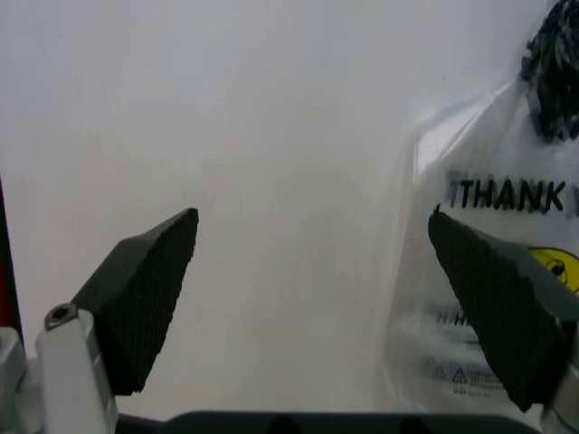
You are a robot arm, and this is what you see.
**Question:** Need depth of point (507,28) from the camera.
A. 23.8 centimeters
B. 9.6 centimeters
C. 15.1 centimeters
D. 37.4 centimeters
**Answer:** D

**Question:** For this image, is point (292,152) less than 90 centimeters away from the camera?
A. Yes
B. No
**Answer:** A

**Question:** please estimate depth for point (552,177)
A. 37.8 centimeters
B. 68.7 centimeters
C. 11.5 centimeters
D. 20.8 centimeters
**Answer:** A

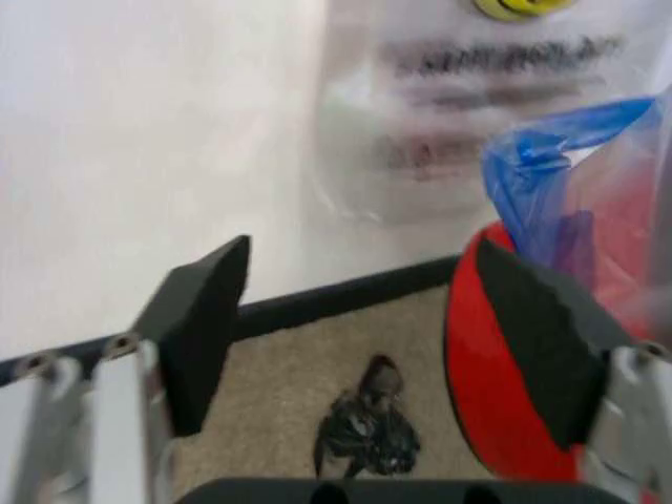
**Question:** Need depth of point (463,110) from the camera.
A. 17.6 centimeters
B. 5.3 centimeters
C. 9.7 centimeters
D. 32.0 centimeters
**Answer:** D

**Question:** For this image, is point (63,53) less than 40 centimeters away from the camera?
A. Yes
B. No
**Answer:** A

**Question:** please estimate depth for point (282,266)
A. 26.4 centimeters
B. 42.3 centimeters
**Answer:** B

